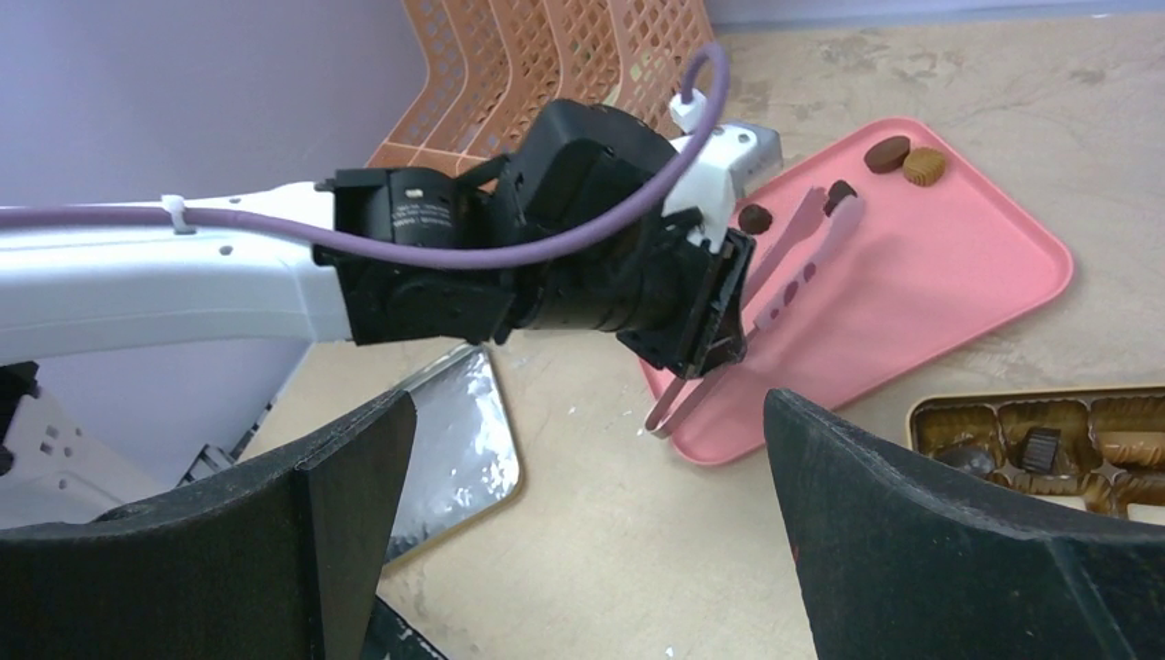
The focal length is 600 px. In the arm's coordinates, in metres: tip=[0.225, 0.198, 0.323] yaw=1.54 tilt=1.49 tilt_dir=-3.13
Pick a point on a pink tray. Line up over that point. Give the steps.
Pink tray: at (948, 264)
Going straight down, the gripper lands at: (806, 604)
Error right in the image ~ 0.148 m
Error up in the image ~ 0.224 m
Image right, in the arm's axes = (cos(yaw), sin(yaw)) = (cos(1.54), sin(1.54)) = (0.031, 1.000)
Image up, in the arm's axes = (-sin(yaw), cos(yaw)) = (-1.000, 0.031)
Move = error right * image right + error up * image up = 0.148 * (0.031, 1.000) + 0.224 * (-1.000, 0.031) = (-0.219, 0.155) m
Target = tip + move = (0.225, 0.198) + (-0.219, 0.155) = (0.006, 0.353) m
Distance to move = sqrt((-0.219)**2 + 0.155**2) = 0.268 m
Lined up before the move (within 0.02 m)? 0.268 >= 0.02, so no
